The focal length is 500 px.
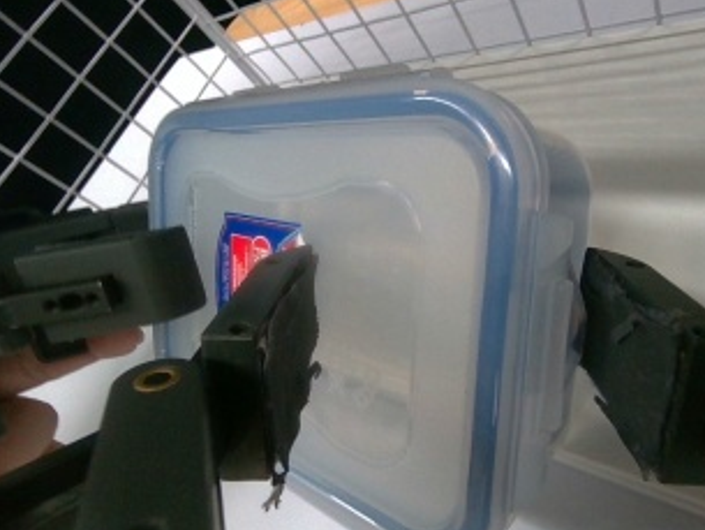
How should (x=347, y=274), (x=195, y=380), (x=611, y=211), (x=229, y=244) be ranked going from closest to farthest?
(x=195, y=380) < (x=347, y=274) < (x=229, y=244) < (x=611, y=211)

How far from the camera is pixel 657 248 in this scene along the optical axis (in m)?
0.13

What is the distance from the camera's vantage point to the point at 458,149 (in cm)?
7.1

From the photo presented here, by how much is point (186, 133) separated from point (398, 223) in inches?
3.16

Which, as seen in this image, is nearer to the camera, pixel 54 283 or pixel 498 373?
pixel 498 373

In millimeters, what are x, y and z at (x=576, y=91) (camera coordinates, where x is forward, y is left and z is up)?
(179, -83, 64)

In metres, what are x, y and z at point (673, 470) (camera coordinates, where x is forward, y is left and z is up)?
(0.068, -0.046, -0.030)

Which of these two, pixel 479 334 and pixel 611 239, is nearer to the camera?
pixel 479 334

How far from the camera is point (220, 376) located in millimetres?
69

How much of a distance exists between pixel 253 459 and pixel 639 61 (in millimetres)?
181

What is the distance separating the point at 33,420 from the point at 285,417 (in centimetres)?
16.3

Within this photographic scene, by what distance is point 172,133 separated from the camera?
141mm

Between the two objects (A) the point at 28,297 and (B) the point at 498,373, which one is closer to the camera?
(B) the point at 498,373

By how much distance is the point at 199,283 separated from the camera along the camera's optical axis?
124 mm

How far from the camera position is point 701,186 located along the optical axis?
0.13 metres

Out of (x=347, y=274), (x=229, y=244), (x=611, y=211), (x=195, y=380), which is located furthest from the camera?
(x=611, y=211)

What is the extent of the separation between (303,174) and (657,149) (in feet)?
0.38

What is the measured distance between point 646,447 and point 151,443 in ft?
0.22

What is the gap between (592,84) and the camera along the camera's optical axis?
0.18m

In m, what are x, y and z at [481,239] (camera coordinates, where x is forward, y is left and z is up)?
(0.068, -0.018, 0.004)

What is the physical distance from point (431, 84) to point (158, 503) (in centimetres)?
6.4

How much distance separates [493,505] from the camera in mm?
73

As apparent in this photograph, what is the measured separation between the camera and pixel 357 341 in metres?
0.09
